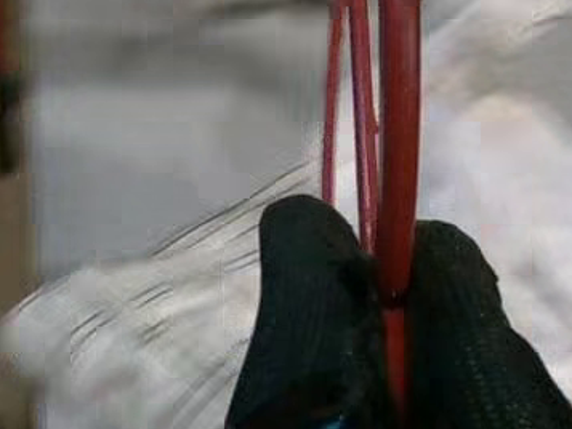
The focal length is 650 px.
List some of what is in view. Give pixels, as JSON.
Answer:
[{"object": "red hanger", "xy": [382, 55]}]

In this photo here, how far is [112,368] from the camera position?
25.8 centimetres

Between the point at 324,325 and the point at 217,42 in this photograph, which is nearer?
the point at 324,325

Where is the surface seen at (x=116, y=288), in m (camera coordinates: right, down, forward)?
(-0.074, 0.032, 0.291)

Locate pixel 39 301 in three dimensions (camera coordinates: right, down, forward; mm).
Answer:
(-102, 36, 278)

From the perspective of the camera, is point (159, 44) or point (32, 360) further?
point (159, 44)

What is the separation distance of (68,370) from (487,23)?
1.739 feet

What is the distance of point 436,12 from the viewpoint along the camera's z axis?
628mm

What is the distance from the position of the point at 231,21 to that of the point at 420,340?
47.7cm

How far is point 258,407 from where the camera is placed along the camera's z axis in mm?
63

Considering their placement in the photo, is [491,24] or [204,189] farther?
[491,24]

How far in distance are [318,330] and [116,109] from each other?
0.379m

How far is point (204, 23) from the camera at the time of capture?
50.4cm

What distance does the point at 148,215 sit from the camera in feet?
1.213

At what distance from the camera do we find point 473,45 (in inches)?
23.86

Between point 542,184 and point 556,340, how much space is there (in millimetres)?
89

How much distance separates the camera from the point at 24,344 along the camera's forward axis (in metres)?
0.268

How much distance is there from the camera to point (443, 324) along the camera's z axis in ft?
0.226
